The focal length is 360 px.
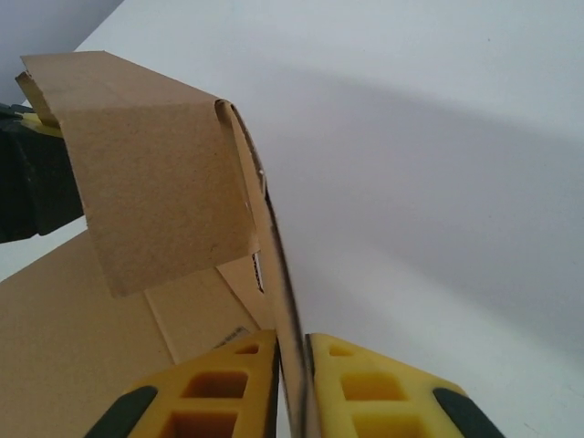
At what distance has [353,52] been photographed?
0.379 m

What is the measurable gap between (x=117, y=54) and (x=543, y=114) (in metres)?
0.559

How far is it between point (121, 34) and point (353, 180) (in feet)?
1.603

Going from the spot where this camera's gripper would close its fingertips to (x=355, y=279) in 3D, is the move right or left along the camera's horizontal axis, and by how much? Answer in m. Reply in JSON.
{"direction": "right", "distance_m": 0.046}

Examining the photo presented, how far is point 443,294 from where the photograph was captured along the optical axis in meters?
0.248

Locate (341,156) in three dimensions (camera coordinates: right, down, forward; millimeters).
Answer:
(44, -56, 326)

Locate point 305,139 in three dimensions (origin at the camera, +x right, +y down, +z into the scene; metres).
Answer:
(0.011, -0.077, 0.348)

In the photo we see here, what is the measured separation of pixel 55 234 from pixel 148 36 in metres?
0.323

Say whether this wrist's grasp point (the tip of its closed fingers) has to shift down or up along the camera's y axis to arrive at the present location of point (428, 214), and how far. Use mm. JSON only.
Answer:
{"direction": "up", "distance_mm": 38}

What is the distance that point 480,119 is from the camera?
0.297 metres

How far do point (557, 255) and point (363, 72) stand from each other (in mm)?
240

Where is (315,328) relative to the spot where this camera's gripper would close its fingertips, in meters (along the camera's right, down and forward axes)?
(0.015, 0.047, 0.172)

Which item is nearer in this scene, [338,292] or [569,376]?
[569,376]

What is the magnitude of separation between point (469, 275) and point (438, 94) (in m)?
0.169

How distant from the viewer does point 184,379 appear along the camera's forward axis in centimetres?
6.8

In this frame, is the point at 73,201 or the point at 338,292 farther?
the point at 338,292

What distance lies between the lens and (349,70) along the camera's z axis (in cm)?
36.9

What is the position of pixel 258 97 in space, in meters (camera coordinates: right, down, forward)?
(-0.039, -0.135, 0.396)

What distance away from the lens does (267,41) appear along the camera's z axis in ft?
1.424

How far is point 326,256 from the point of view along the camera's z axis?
288 millimetres

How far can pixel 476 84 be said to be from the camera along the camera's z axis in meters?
0.313

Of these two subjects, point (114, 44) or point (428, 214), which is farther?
point (114, 44)

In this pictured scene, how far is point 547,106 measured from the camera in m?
0.283

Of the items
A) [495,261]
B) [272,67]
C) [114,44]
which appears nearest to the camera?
[495,261]

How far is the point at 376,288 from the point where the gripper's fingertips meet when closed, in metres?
0.182

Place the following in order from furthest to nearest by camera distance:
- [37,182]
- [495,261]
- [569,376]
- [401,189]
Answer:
[401,189] → [495,261] → [569,376] → [37,182]

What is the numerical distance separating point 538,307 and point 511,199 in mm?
80
